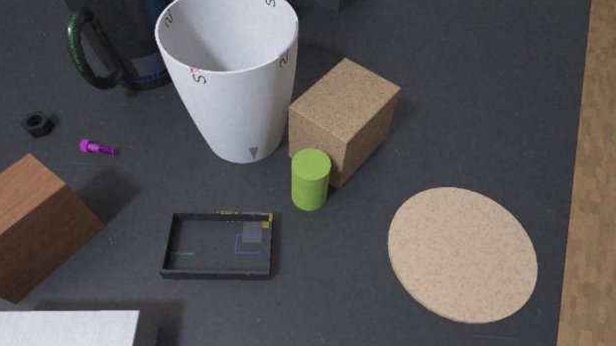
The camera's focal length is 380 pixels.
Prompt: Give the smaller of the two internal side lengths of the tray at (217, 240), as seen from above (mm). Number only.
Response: 42

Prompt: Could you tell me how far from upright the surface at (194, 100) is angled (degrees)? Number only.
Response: 5

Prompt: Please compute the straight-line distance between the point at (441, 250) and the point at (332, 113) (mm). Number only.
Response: 122

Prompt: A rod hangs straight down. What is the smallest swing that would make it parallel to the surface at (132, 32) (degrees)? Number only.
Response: 2

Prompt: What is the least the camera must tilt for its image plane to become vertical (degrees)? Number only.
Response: 55

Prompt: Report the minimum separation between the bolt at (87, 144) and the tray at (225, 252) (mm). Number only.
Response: 80

